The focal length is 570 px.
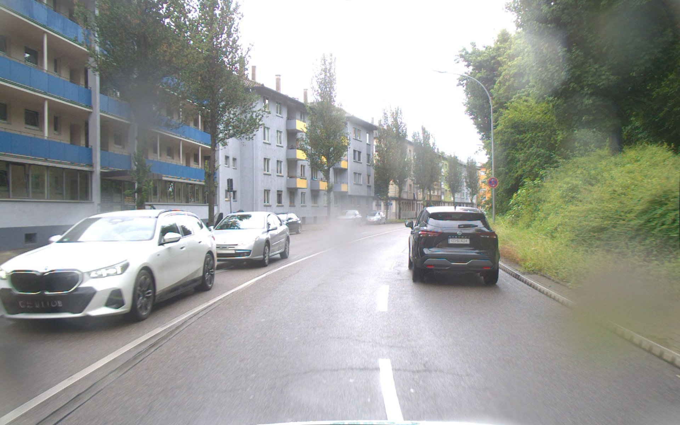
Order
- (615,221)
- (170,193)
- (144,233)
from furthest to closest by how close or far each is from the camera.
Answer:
(170,193) → (615,221) → (144,233)

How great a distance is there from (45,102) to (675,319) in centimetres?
2425

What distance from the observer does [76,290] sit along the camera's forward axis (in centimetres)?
727

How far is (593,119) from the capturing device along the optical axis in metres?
22.5

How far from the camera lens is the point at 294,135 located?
5830 cm

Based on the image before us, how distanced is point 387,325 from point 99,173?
23.1m

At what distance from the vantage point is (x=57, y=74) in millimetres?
26548

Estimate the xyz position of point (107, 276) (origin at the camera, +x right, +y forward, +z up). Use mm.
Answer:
(-3105, 7460, -836)

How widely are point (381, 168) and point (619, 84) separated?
160 feet

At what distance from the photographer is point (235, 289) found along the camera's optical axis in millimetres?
11228

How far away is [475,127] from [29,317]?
63103 mm

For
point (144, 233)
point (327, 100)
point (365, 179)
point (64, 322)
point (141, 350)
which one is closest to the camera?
point (141, 350)

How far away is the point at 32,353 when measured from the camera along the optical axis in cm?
666

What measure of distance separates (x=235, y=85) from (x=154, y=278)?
67.3ft

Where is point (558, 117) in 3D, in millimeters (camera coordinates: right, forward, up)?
(8864, 23774, 3641)

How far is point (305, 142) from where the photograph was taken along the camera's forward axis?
2029 inches

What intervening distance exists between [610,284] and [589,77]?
48.5 ft

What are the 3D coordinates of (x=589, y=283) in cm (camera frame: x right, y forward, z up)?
(436, 1022, -127)

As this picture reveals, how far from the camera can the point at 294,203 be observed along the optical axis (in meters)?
57.6

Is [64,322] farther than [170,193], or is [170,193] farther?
[170,193]

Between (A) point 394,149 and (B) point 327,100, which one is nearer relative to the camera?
(B) point 327,100

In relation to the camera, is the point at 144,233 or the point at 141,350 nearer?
the point at 141,350

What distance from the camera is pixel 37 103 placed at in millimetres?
24370
